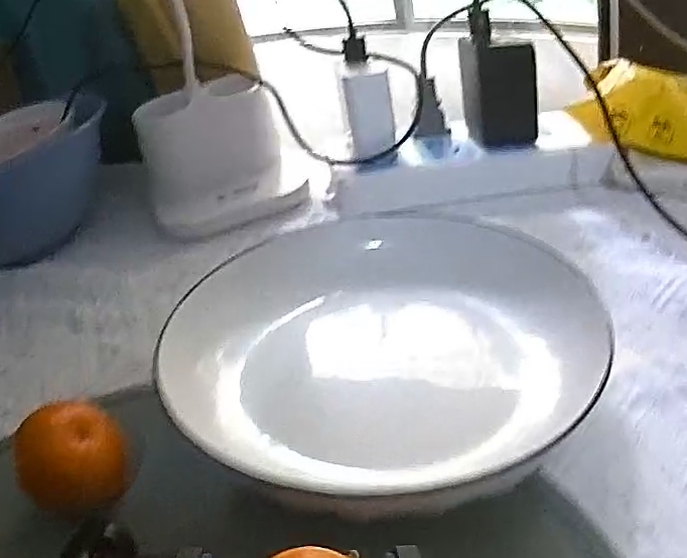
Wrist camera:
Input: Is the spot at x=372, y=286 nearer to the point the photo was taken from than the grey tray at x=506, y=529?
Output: No
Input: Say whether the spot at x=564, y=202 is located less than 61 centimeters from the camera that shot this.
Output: Yes
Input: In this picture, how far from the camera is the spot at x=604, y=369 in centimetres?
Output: 19.7
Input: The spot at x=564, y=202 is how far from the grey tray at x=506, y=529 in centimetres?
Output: 23.3
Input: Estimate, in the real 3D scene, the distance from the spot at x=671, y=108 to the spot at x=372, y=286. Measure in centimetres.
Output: 22.2
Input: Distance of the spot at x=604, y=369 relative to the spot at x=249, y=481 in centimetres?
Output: 12.4
